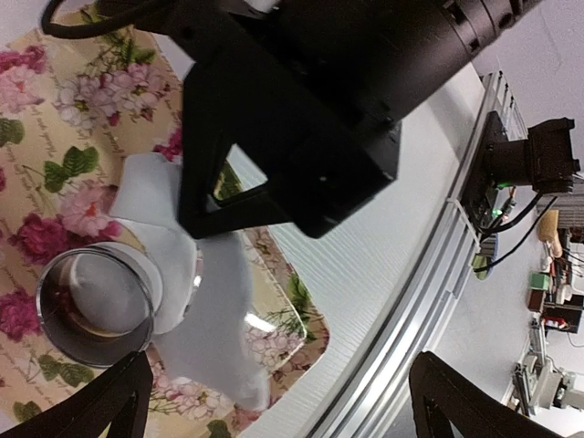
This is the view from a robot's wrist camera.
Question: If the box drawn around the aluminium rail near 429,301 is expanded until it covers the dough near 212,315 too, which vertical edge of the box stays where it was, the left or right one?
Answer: right

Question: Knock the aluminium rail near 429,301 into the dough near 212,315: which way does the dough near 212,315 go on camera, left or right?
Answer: left

